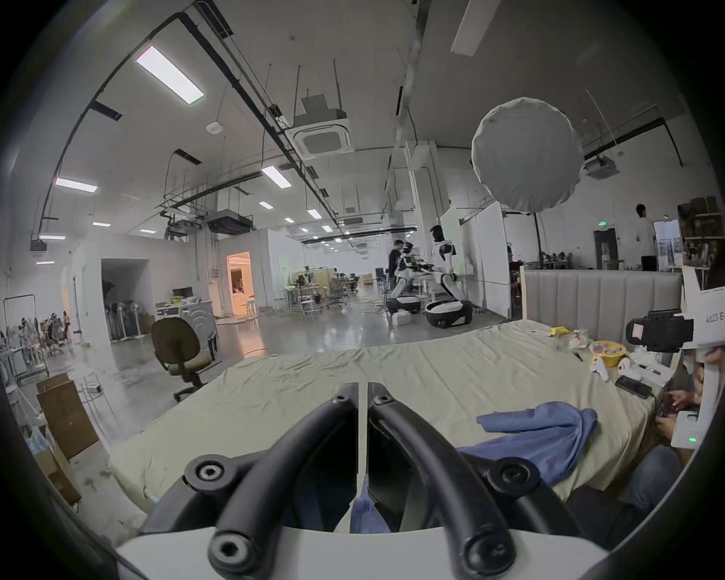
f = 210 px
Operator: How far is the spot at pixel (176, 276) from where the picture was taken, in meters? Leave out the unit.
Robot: 5.57
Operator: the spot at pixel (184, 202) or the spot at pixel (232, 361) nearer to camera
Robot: spot at pixel (232, 361)
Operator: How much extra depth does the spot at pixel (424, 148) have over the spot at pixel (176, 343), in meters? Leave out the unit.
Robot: 2.75
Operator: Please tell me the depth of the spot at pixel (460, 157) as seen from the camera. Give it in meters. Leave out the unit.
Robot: 6.51
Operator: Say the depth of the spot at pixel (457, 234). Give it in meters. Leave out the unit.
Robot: 4.00
